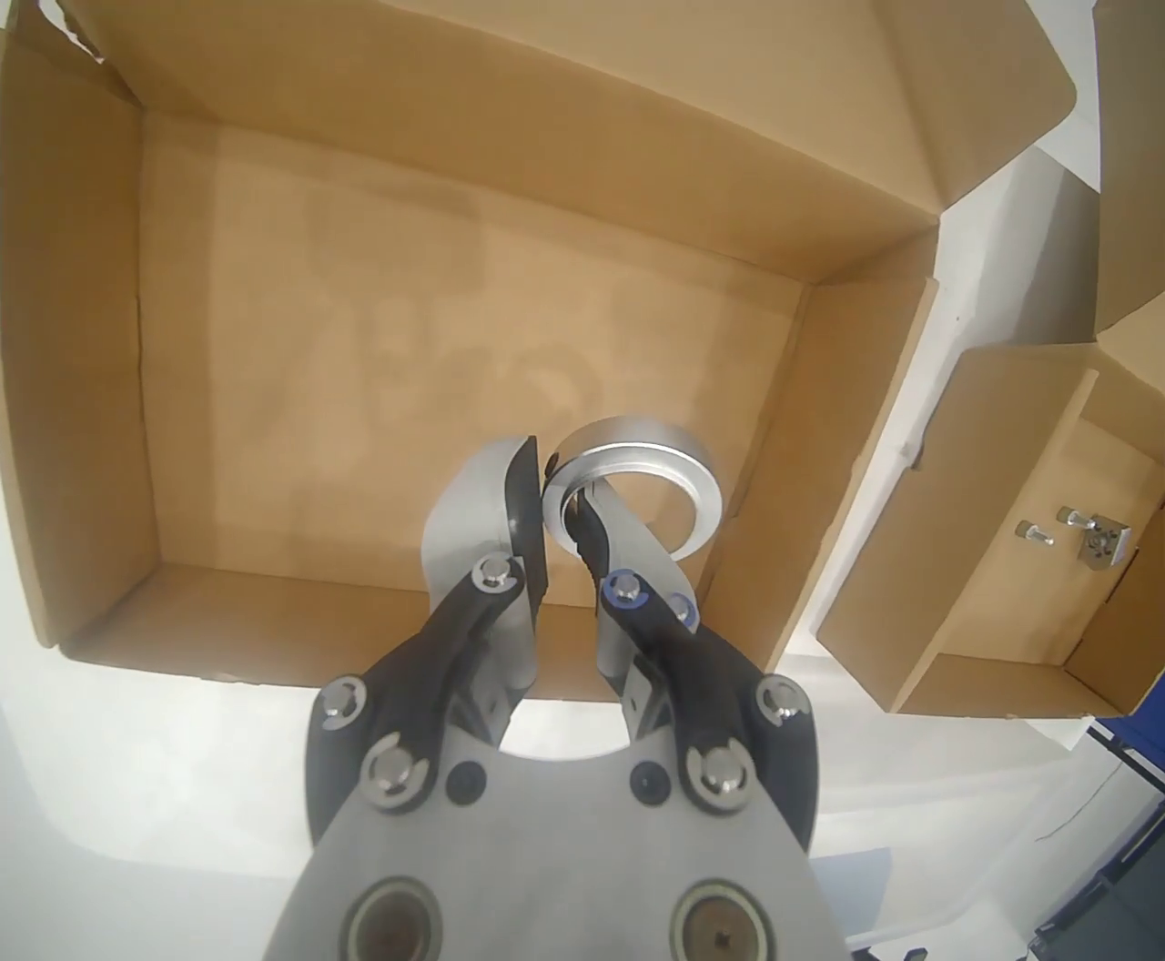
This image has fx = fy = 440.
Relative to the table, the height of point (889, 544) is 1.7 centimetres.
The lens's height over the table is 21.8 centimetres.
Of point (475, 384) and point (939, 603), point (475, 384) is lower.
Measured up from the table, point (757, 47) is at 4.8 centimetres.
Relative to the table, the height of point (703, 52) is 5.5 centimetres.
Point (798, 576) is 6.4 centimetres above the table.
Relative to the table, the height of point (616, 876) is 19.0 centimetres.
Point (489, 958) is 19.4 centimetres above the table.
